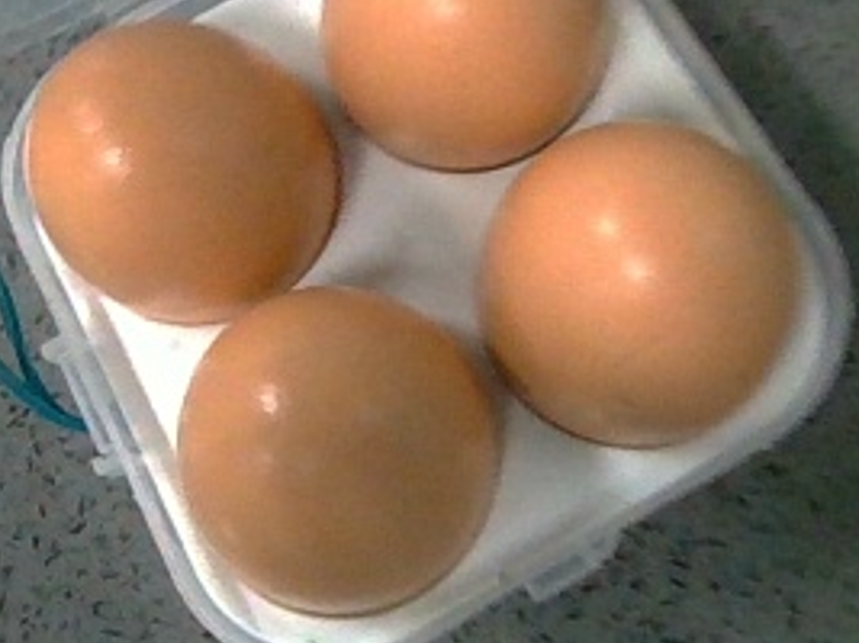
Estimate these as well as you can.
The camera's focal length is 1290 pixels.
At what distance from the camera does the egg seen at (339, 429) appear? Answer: 14.9cm
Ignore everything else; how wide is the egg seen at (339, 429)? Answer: 4.0cm
